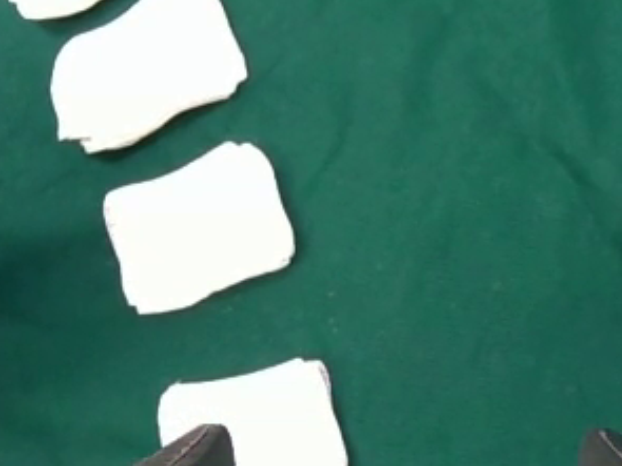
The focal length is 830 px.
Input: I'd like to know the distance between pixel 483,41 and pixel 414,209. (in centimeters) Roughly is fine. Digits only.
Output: 7
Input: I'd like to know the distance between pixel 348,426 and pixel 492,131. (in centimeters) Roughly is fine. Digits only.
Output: 13
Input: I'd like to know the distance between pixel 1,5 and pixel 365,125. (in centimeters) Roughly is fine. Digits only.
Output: 18
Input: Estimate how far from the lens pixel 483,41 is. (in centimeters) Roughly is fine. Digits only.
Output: 33
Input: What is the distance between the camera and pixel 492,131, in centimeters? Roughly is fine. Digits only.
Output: 32
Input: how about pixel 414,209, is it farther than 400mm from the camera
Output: no
